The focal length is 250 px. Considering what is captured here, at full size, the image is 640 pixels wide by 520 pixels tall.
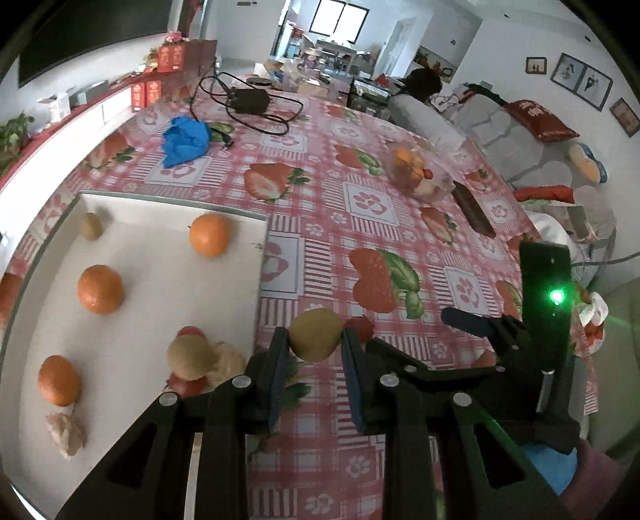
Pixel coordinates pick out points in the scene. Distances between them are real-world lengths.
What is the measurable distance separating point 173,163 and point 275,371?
0.954 ft

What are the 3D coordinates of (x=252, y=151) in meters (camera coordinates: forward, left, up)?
(0.310, 0.087, 0.171)

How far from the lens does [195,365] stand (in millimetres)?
115

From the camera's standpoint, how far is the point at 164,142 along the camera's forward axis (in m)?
0.28

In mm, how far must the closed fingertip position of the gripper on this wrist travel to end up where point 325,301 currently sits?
79

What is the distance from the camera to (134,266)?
0.551 ft

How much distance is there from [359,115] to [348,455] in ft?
2.27

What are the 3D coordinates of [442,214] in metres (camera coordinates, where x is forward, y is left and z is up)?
(0.364, -0.214, 0.098)

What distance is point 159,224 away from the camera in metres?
0.19

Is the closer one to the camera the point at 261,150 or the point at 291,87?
the point at 261,150

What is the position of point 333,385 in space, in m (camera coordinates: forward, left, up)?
(0.168, -0.014, -0.083)

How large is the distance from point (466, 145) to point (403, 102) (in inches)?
74.93

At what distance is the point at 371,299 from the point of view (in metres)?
0.22

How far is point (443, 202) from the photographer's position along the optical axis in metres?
0.40

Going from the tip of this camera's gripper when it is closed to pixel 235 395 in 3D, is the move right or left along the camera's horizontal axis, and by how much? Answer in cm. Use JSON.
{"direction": "left", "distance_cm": 2.5}

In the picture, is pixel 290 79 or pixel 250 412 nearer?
pixel 250 412

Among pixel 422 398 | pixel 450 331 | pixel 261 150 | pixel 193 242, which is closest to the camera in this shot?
pixel 422 398

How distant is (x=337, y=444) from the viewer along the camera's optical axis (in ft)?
0.47

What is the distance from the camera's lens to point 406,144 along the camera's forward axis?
373 mm

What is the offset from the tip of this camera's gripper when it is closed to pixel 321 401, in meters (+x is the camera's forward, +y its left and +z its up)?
(0.028, -0.006, -0.057)

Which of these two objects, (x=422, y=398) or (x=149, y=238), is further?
(x=149, y=238)

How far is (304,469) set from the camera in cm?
12.6

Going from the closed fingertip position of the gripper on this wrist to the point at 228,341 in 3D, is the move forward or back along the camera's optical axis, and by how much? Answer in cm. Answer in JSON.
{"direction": "forward", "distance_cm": 3.1}

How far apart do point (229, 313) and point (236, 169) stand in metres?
0.19

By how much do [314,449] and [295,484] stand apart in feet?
0.10

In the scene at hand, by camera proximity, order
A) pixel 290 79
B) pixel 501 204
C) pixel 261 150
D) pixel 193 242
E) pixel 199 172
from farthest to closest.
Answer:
1. pixel 290 79
2. pixel 501 204
3. pixel 261 150
4. pixel 199 172
5. pixel 193 242

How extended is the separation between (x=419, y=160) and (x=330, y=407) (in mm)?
391
